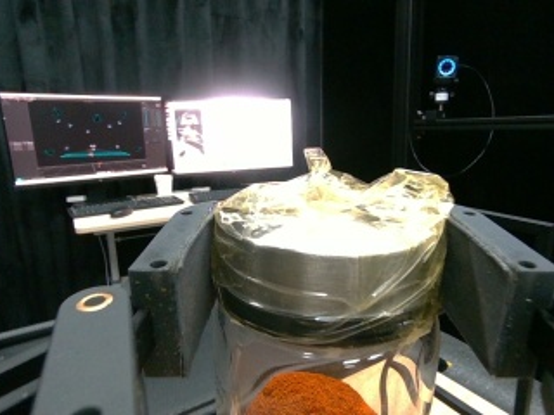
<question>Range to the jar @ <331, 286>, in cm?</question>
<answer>Looks like 7.2 cm.</answer>
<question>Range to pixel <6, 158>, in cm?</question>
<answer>Looks like 170.6 cm.</answer>
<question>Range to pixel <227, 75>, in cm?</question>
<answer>Looks like 211.7 cm.</answer>
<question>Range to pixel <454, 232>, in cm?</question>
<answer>Looks like 8.7 cm.</answer>
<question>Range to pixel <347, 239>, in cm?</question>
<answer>Looks like 7.6 cm.</answer>
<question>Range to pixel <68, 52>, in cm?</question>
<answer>Looks like 177.8 cm.</answer>
